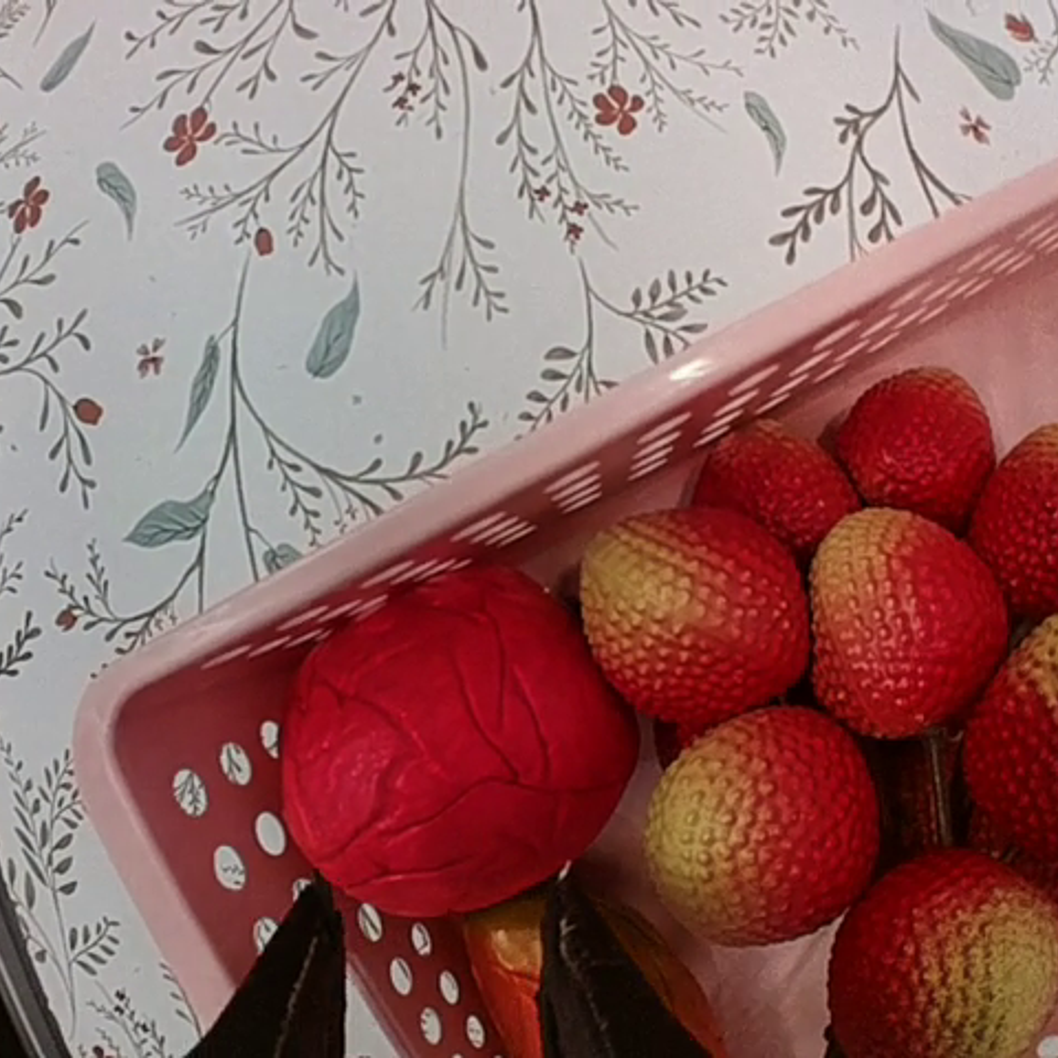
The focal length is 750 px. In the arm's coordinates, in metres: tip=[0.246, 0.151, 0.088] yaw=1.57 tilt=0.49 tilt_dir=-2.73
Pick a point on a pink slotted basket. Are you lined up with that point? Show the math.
Pink slotted basket: pixel (1010, 292)
Going straight down, the gripper lands at: (463, 851)
Error right in the image: about 0.134 m
Error up in the image: about 0.109 m
Image right, in the arm's axes = (cos(yaw), sin(yaw)) = (cos(1.57), sin(1.57)) = (0.001, 1.000)
Image up, in the arm's axes = (-sin(yaw), cos(yaw)) = (-1.000, 0.001)
Move = error right * image right + error up * image up = 0.134 * (0.001, 1.000) + 0.109 * (-1.000, 0.001) = (-0.109, 0.134) m
Goal = tip + move = (0.246, 0.151) + (-0.109, 0.134) = (0.137, 0.285) m
Length of the move = sqrt((-0.109)^2 + 0.134^2) = 0.173 m
Lined up (within 0.02 m)? 0.173 >= 0.02, so no
